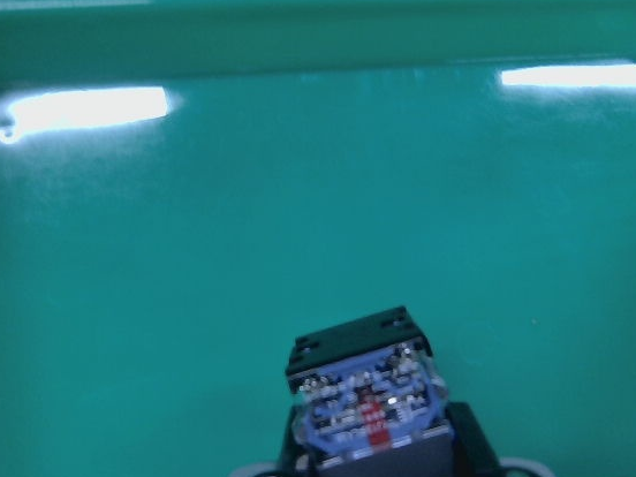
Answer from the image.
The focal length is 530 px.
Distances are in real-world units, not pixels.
Checking: how far is point [591, 455] from point [403, 233]? A rough figure will do.
11 cm
How far is point [403, 233] from where the picture was taken? A rough figure will do.
20 cm
What's the range from the camera to point [591, 455]? A rough figure will do.
20 cm
What is the depth value of point [542, 36]? A rough figure will do.
20 cm
